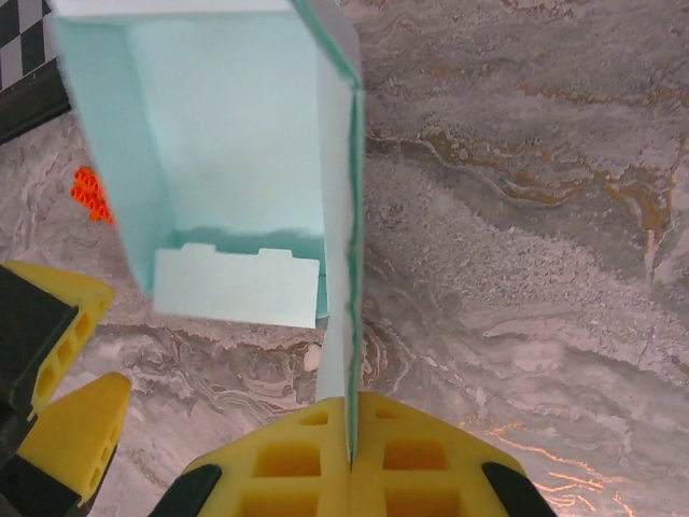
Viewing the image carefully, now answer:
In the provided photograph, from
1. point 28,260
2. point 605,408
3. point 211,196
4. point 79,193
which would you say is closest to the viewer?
point 605,408

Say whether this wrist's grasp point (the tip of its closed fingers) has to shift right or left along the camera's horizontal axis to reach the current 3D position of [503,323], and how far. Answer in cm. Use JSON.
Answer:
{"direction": "right", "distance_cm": 8.1}

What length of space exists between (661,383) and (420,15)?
22.5 centimetres

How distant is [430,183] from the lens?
0.237 meters

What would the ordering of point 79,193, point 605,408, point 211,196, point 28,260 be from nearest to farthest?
point 605,408
point 211,196
point 79,193
point 28,260

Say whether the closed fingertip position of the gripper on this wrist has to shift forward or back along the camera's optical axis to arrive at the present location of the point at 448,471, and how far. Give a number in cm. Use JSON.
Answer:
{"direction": "back", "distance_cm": 3.1}

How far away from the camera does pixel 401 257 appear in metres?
0.246

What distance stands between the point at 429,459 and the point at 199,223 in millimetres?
206

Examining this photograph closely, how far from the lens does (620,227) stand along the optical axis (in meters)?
0.193

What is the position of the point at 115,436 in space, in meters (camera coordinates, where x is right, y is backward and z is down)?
(-0.127, -0.229, 0.098)

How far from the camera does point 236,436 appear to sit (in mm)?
310

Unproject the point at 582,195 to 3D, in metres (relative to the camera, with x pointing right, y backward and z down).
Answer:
(0.114, -0.200, -0.030)

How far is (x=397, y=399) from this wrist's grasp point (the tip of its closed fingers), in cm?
16.3

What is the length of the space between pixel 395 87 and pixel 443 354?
15.7 centimetres

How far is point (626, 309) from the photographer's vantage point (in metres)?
0.192

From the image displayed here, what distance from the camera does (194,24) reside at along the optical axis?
0.624ft

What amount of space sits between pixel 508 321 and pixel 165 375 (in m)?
0.276

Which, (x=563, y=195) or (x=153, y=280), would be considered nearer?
(x=563, y=195)

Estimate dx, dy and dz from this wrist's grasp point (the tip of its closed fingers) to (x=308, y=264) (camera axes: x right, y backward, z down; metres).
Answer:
(-0.022, -0.138, -0.032)

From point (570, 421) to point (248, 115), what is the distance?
0.219 m

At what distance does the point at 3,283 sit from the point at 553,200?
0.774 ft

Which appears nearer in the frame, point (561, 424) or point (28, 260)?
point (561, 424)

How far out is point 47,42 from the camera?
0.361m

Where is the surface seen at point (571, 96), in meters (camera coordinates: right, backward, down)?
(0.109, -0.202, -0.079)

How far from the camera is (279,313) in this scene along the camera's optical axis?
0.235 meters

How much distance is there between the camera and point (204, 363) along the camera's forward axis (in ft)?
1.070

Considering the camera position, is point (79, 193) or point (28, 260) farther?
point (28, 260)
